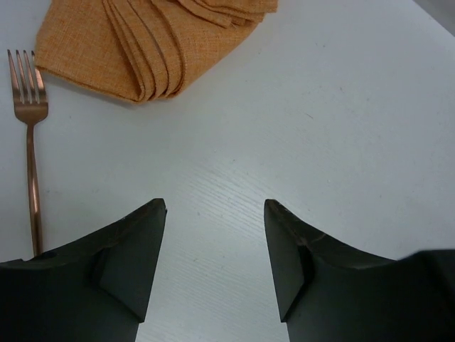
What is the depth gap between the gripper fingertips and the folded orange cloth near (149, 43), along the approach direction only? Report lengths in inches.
6.8 in from the fingertips.

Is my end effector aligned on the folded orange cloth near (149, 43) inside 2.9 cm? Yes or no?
No.

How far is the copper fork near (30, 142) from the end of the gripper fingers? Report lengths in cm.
approx 19.4 cm

